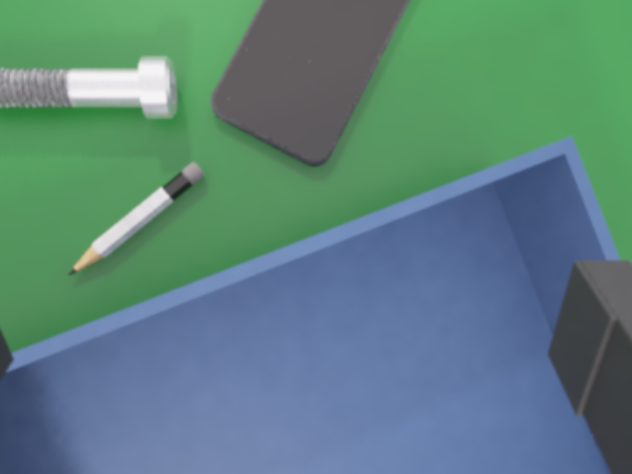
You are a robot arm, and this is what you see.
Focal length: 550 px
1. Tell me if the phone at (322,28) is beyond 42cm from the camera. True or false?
false
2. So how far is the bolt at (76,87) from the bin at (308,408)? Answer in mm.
approximately 206mm
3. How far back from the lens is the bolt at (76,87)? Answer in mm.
approximately 276mm
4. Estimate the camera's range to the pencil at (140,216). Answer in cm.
approximately 29.2cm
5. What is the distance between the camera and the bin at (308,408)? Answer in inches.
approximately 11.9in
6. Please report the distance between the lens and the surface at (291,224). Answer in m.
approximately 0.308m
